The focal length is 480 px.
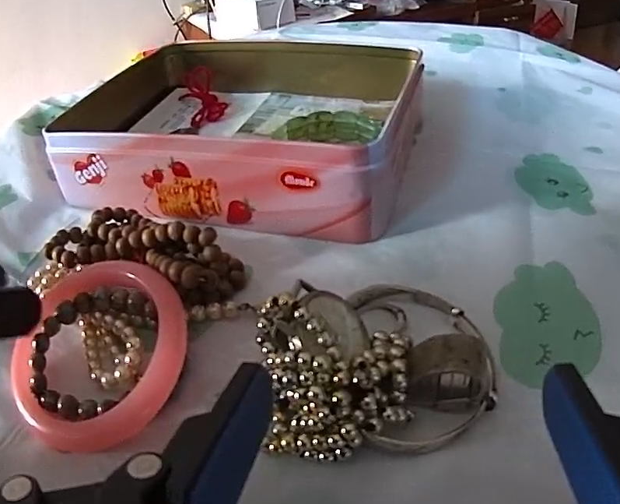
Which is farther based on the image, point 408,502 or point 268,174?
point 268,174

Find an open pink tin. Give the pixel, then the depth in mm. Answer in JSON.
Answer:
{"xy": [263, 184], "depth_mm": 205}

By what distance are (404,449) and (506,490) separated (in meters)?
0.03

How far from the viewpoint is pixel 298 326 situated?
0.14 metres

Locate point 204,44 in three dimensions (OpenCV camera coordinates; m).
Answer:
(-0.084, -0.152, 0.328)

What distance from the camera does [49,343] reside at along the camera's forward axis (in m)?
0.17

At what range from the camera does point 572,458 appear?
80 millimetres

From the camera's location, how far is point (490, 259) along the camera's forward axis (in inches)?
7.64

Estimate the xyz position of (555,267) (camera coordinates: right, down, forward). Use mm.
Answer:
(104, 7, 185)

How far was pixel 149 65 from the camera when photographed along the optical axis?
0.32 meters

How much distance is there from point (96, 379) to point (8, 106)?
5.055 feet

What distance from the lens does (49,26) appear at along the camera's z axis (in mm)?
1224

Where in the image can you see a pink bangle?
(99, 363)

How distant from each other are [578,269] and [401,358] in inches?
3.87

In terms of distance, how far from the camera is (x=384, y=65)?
298 millimetres

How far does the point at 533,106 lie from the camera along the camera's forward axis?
0.996ft

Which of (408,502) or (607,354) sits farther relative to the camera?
(607,354)

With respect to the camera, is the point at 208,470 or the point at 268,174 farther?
the point at 268,174

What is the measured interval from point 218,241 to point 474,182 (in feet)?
0.44
